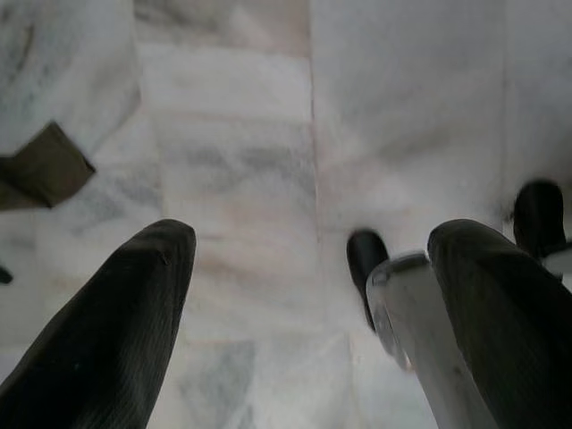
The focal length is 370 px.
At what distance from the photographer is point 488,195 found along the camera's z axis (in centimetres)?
59.7

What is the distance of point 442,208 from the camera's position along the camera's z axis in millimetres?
606

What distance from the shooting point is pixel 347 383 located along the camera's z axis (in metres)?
0.642

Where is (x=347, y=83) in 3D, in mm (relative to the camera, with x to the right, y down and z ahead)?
(95, -221, 602)

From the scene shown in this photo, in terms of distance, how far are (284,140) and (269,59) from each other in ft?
0.454

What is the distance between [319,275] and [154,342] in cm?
57.1

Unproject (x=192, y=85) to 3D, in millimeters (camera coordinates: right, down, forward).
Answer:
(-167, -223, 614)

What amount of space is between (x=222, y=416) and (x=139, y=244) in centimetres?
69.8

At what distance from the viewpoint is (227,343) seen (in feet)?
2.136

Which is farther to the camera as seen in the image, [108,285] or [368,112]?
[368,112]

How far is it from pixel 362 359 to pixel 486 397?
1.990ft

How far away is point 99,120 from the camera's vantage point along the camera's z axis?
63.0cm

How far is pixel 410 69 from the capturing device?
1.955 feet

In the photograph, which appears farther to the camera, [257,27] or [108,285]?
[257,27]

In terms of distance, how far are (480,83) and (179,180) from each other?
21.02 inches

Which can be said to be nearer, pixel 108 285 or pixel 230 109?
pixel 108 285

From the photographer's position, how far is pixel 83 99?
0.628m

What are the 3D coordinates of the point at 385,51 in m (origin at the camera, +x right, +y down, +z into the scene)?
(0.158, -0.273, 0.595)

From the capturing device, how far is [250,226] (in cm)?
63.0

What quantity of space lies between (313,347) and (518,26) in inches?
25.19

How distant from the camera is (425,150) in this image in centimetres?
60.4
